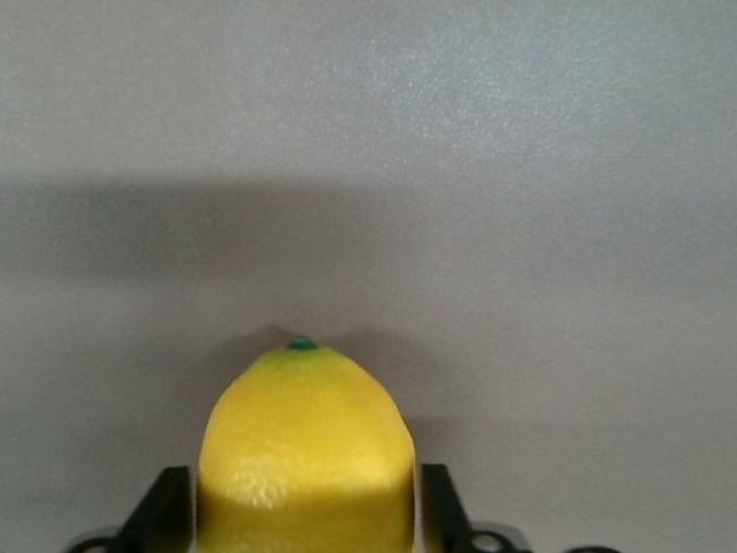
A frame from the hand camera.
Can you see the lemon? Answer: yes
